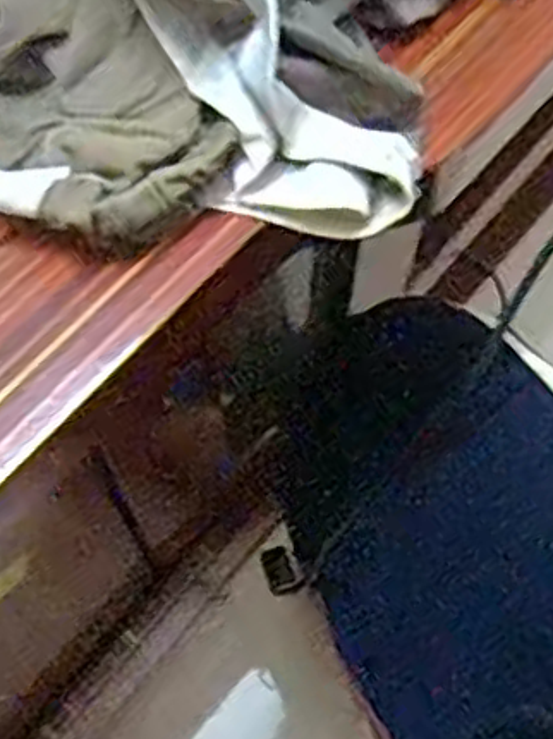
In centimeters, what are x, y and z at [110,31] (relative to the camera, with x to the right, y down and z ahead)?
(-5.0, -10.1, 30.4)

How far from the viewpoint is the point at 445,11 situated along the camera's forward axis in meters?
0.335

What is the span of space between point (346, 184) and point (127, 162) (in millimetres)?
64

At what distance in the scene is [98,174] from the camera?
0.294m

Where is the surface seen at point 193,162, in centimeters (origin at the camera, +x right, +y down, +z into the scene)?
(-2.4, -5.9, 28.8)

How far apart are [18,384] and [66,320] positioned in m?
0.024

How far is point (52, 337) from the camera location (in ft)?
0.969

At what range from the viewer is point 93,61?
1.001 ft

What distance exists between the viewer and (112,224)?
0.284 meters

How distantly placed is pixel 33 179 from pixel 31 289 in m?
0.032

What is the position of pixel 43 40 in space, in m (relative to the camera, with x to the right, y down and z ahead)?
(-0.069, -0.098, 0.304)

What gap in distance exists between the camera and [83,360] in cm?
29.5

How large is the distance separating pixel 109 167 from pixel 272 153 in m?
0.047

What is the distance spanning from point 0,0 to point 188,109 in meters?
0.063

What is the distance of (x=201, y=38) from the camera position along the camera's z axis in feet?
0.976

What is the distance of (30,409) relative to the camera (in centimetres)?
28.7

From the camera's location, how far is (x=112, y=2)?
30.3 cm
